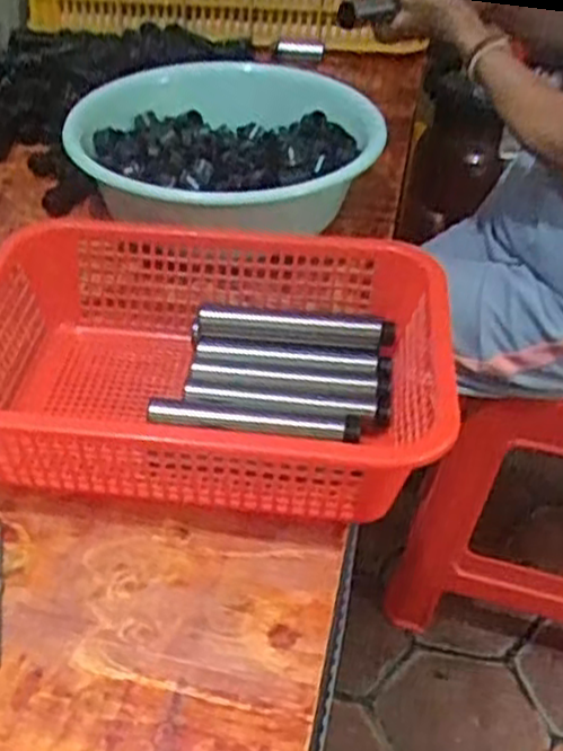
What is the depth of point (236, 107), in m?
0.787
